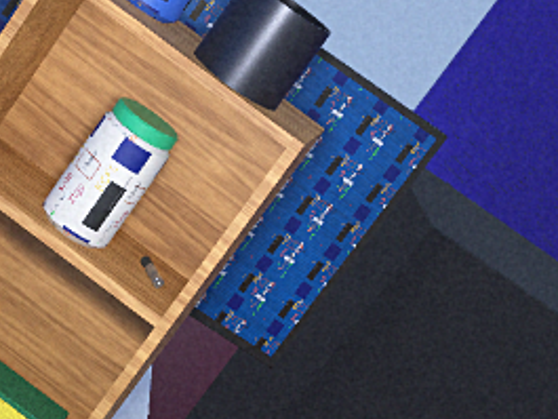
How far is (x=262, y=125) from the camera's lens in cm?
136.2

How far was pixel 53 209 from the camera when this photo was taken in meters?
1.422

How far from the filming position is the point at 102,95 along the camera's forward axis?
1.539 metres

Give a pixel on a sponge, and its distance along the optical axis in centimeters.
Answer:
[9, 405], 145.6 centimeters

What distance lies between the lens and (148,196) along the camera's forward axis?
1.547 metres

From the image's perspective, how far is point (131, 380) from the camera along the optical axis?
141.4 centimetres

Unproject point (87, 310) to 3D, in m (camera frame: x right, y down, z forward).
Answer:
(-0.194, 0.102, 1.572)

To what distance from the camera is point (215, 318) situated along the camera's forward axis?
68.34 inches

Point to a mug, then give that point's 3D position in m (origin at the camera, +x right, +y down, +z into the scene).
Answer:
[262, 43], at (-0.015, -0.144, 1.367)

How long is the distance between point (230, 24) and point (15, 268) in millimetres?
373

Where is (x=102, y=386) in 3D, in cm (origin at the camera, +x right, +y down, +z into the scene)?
(-18.1, 18.0, 158.1)

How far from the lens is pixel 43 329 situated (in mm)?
1581

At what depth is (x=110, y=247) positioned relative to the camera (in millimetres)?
1481
